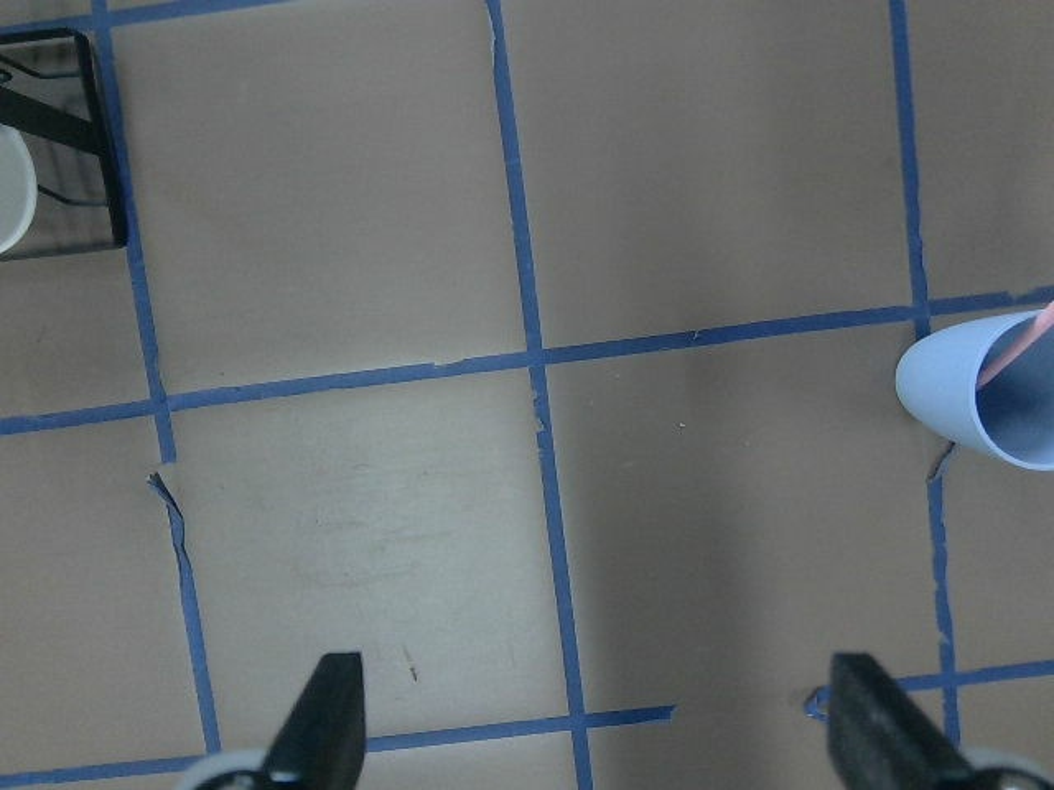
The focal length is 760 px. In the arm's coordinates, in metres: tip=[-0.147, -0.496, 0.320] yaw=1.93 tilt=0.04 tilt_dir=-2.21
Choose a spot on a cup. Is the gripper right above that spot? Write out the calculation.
Cup: at (988, 395)
Going straight down, the gripper lands at: (562, 450)
Gap right in the image ≈ 0.263 m
Gap up in the image ≈ 0.035 m
Image right, in the arm's axes = (cos(yaw), sin(yaw)) = (cos(1.93), sin(1.93)) = (-0.352, 0.936)
Image up, in the arm's axes = (-sin(yaw), cos(yaw)) = (-0.936, -0.352)
Move = gap right × image right + gap up × image up = 0.263 × (-0.352, 0.936) + 0.035 × (-0.936, -0.352) = (-0.125, 0.234) m
Target = tip + move = (-0.147, -0.496) + (-0.125, 0.234) = (-0.272, -0.262) m
Distance to move = √((-0.125)² + 0.234²) = 0.265 m
Lined up (within 0.02 m)? 0.265 ≥ 0.02, so no
